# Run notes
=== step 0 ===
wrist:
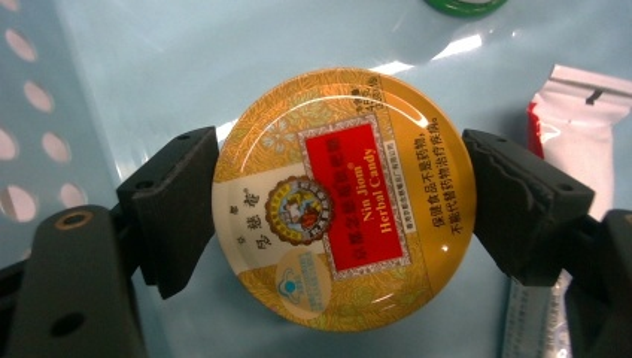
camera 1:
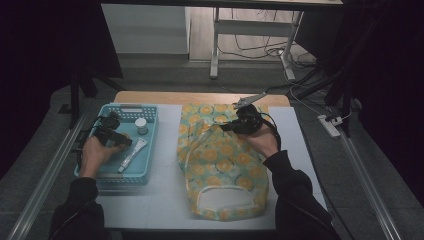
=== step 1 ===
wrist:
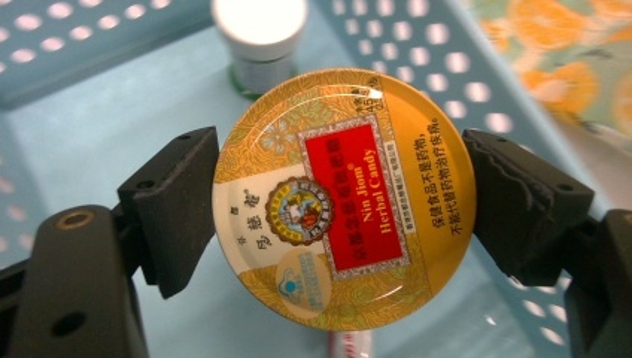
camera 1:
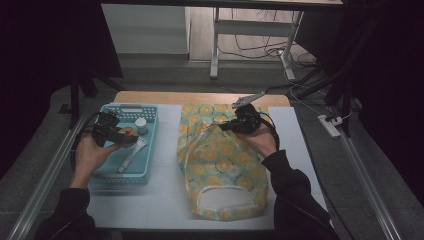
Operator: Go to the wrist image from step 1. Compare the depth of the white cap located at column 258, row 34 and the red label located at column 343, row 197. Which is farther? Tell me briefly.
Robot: the white cap
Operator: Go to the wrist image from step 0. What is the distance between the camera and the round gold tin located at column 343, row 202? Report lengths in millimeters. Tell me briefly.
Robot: 74 mm, roughly.
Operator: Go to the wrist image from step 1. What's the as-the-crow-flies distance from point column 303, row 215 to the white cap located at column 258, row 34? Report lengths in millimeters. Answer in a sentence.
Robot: My estimate is 97 mm.
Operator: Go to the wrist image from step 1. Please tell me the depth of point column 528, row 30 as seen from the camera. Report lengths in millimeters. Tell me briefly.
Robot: Roughly 220 mm from the viewpoint.
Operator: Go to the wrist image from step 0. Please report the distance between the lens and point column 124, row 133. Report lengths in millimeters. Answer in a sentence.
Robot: I'd say 109 mm.
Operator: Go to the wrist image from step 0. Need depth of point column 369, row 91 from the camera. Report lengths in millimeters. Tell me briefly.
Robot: Close to 75 mm.
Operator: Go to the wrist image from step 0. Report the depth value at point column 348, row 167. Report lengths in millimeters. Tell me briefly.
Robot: Looks like 74 mm.
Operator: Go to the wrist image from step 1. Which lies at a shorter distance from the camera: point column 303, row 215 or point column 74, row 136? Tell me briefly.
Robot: point column 303, row 215
